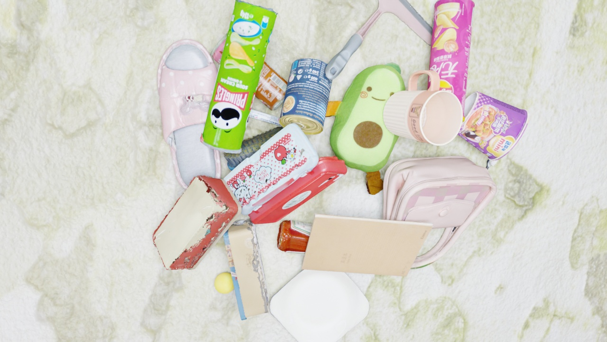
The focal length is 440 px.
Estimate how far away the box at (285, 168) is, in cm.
75.6
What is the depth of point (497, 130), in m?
0.759
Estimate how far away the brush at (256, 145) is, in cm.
79.8
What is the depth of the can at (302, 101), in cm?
73.4
